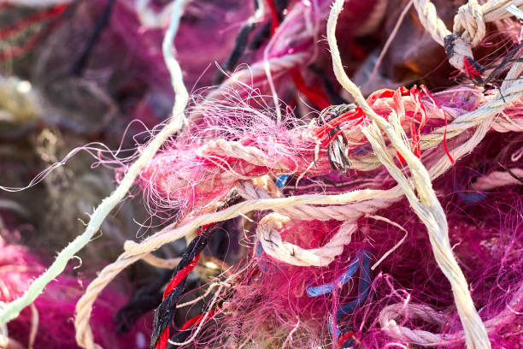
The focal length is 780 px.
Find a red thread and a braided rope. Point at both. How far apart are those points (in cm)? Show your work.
Red thread: at (340, 120), depth ≈ 29.1 cm
Braided rope: at (296, 251), depth ≈ 29.1 cm
Offset across the image ≈ 5.1 cm
Depth offset = 29.1 − 29.1 = 0.0 cm
Straight-line distance = √(offset across the image² + depth offset²) = √(5.1² + 0.0²) = 5.1 cm
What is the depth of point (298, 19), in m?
0.383
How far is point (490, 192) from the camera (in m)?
0.327
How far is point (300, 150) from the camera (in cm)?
29.9
